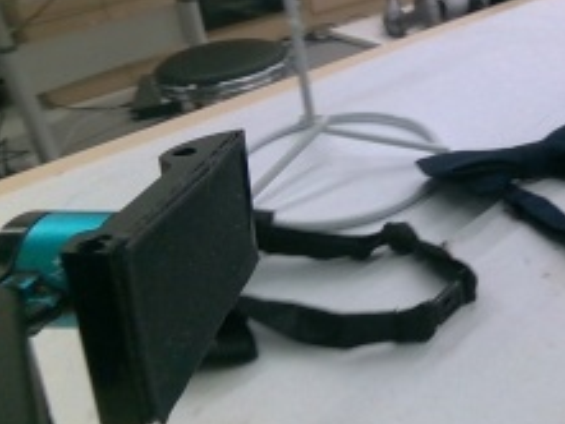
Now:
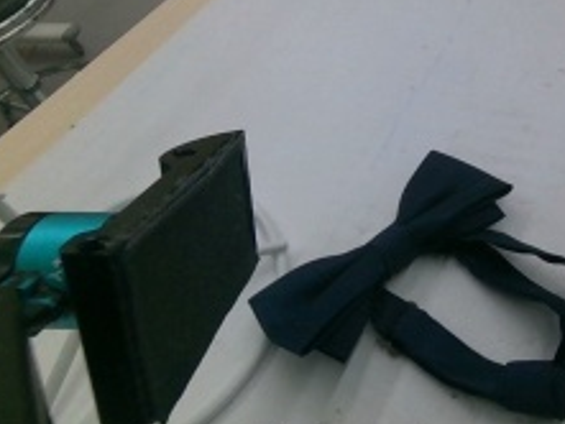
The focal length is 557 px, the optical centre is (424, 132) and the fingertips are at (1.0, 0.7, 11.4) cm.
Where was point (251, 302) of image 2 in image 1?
[419, 160]
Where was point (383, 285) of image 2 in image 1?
[516, 183]
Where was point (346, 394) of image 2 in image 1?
[473, 229]
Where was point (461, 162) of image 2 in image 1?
out of view
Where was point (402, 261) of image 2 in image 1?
[537, 170]
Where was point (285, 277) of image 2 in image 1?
[444, 154]
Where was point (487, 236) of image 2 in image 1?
out of view
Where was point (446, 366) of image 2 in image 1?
[554, 221]
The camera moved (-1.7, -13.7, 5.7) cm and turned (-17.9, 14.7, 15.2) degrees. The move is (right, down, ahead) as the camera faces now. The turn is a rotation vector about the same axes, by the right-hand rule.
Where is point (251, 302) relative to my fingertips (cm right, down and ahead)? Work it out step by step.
Match in image 1: (419, 160)
Lens distortion: small
Without the rotation = (419, 160) rotated by (17.9, -14.7, -15.2) degrees = (254, 2)
Disparity in y = 2 - 302 = -300 px
Pixels from centre = 2 - 132 = -130 px
Depth = (focal length · move down - pixels from centre · move ahead) / disparity = (557 · (-13.7) - (-130) · 5.7) / (-300) = (-7630.9 - (-741)) / (-300) = -6889.9 / (-300) = 23.0 cm
Right of the camera = (x - centre x) · depth / focal length = (251 - 424) · 23.0 / 557 = -7.1 cm
Down from the camera = (y - centre y) · depth / focal length = (302 - 132) · 23.0 / 557 = 7.0 cm
From the fingertips = (right, down, depth) - fingertips = (-7.1, 7.0, 23.0) - (1.0, 0.7, 11.4) = (-8.1, 6.3, 11.6) cm
Would the fingertips close on that exact spot? no
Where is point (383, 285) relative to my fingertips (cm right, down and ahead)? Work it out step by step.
Match in image 1: (516, 183)
Lens distortion: small
Without the rotation = (516, 183) rotated by (17.9, -14.7, -15.2) degrees = (360, 1)
Disparity in y = 1 - 285 = -284 px
Pixels from centre = 1 - 132 = -131 px
Depth = (focal length · move down - pixels from centre · move ahead) / disparity = (557 · (-13.7) - (-131) · 5.7) / (-284) = (-7630.9 - (-746.7)) / (-284) = -6884.2 / (-284) = 24.2 cm
Right of the camera = (x - centre x) · depth / focal length = (383 - 424) · 24.2 / 557 = -1.8 cm
Down from the camera = (y - centre y) · depth / focal length = (285 - 132) · 24.2 / 557 = 6.6 cm
From the fingertips = (right, down, depth) - fingertips = (-1.8, 6.6, 24.2) - (1.0, 0.7, 11.4) = (-2.8, 5.9, 12.8) cm
Would the fingertips close on that exact spot? no
